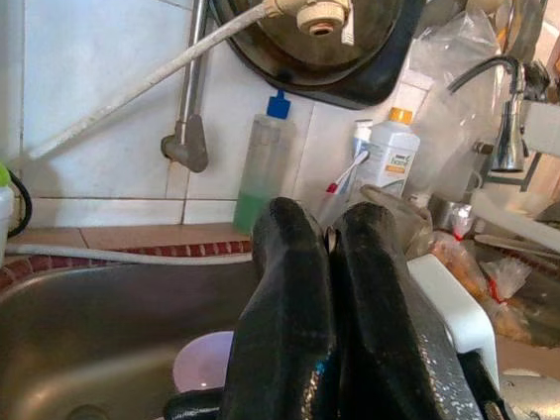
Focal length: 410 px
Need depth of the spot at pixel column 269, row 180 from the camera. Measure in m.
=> 0.575 m
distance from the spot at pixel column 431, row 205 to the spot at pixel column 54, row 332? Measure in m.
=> 0.648 m
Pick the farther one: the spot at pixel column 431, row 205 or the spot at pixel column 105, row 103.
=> the spot at pixel column 431, row 205
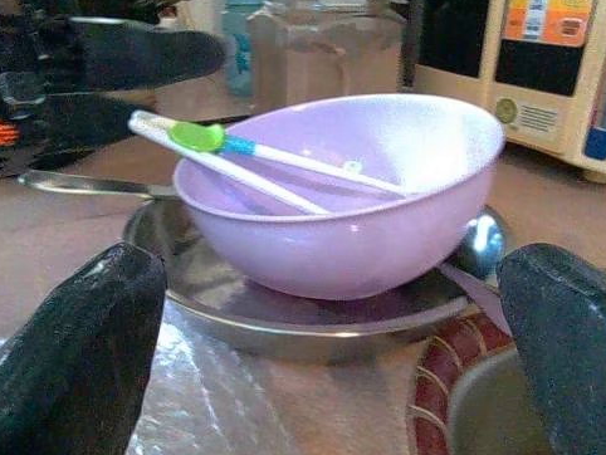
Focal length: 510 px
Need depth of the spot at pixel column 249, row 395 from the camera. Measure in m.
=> 0.185 m
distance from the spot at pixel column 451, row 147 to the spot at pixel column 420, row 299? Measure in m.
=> 0.078 m
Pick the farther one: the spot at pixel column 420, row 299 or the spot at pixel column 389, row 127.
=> the spot at pixel column 389, row 127
